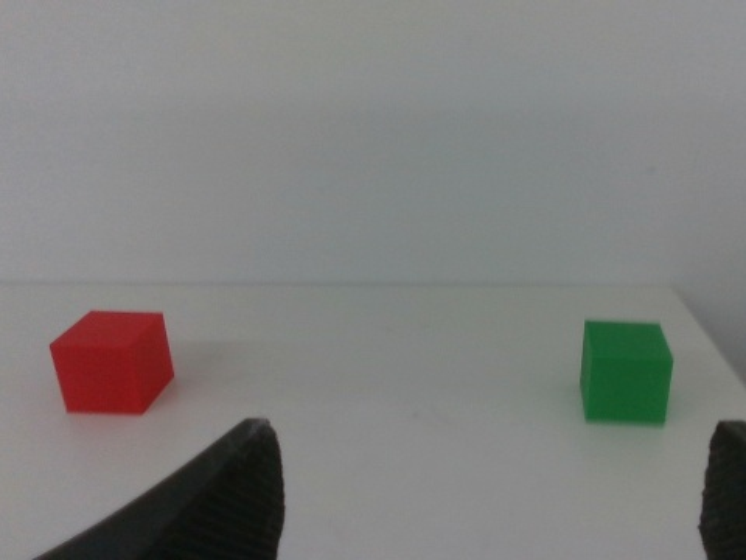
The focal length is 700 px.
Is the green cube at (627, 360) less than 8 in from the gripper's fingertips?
No
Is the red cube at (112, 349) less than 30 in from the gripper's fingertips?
Yes
